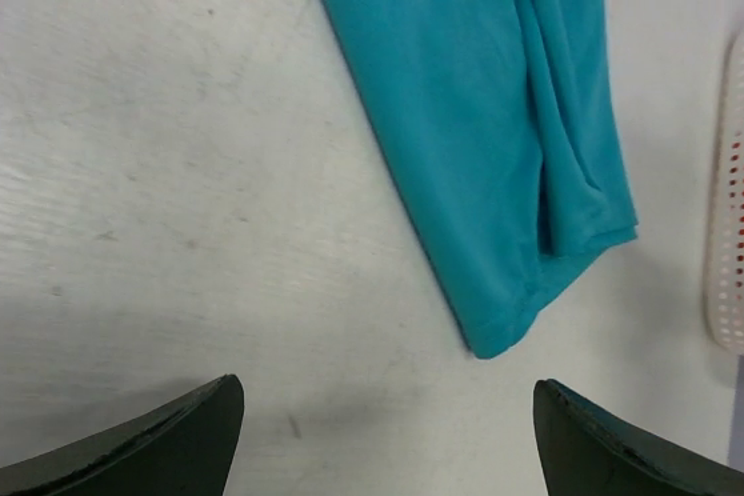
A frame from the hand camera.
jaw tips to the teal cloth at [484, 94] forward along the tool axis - 15.4 centimetres
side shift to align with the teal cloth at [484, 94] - 3.9 centimetres right
